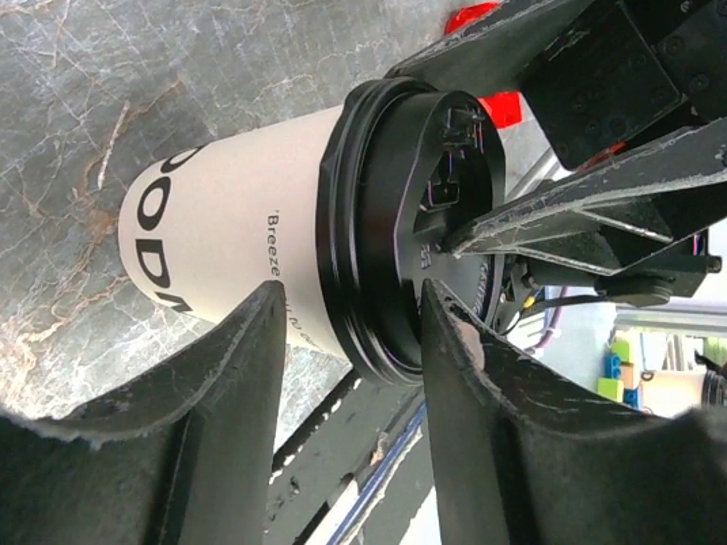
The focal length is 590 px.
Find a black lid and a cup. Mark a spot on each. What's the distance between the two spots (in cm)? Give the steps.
Black lid: at (413, 156), depth ≈ 14.1 cm
Cup: at (317, 204), depth ≈ 14.3 cm
Difference across the image ≈ 2.6 cm
Depth difference = 14.3 − 14.1 = 0.2 cm
Distance = √(difference across the image² + depth difference²) = √(2.6² + 0.2²) = 2.6 cm
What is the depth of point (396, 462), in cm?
35.4
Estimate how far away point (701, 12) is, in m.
0.18
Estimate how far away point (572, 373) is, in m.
0.67
